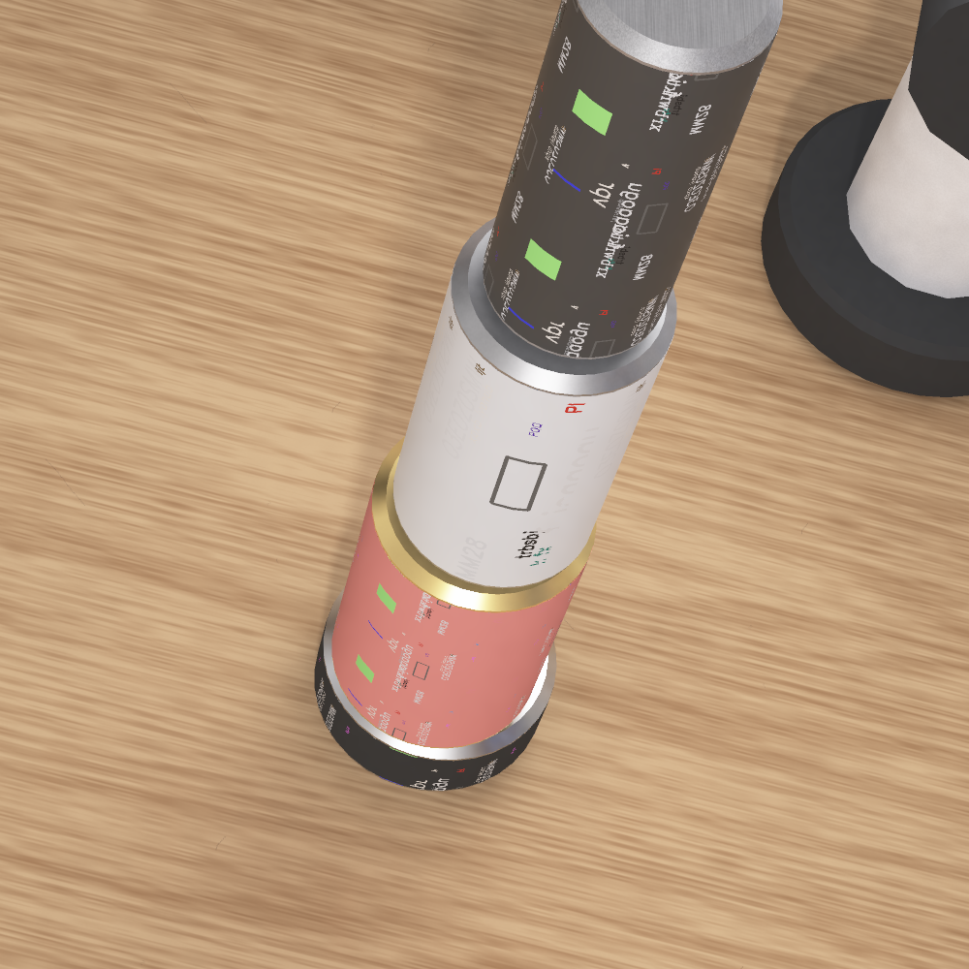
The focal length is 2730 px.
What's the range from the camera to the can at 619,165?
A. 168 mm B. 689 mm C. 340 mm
B. 689 mm
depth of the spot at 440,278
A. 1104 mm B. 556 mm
A. 1104 mm
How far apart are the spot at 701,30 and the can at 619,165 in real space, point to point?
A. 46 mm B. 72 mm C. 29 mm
A. 46 mm
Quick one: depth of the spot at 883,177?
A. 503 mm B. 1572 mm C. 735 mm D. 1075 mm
D. 1075 mm
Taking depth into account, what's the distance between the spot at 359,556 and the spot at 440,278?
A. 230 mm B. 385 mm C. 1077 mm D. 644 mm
A. 230 mm
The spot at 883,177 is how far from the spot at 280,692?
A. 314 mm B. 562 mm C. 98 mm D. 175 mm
A. 314 mm
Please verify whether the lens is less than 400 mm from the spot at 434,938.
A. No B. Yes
A. No
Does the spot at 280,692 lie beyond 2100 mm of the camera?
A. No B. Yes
A. No
